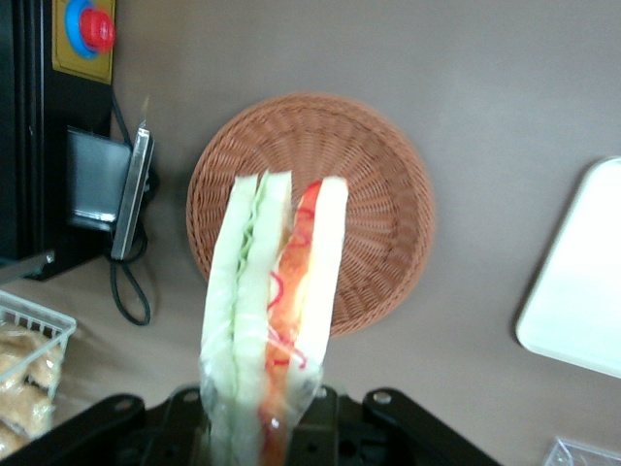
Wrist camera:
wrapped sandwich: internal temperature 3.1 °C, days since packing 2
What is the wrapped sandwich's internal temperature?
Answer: 3.1 °C
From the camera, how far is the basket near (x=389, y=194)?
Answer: 0.473 m.
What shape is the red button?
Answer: Round.
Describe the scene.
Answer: A gripper holds a clear-wrapped sandwich over a round woven basket on a grey surface. To the left are a black device with a red button and a white basket of wrapped bread-like items. A white object with rounded corners lies on the right.
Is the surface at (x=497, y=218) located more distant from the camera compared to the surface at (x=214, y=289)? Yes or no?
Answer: Yes.
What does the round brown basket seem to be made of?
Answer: It seems to be made of woven wicker.
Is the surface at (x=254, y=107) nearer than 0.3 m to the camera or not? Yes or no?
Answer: No.
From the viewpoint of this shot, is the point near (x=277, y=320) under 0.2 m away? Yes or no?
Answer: Yes.
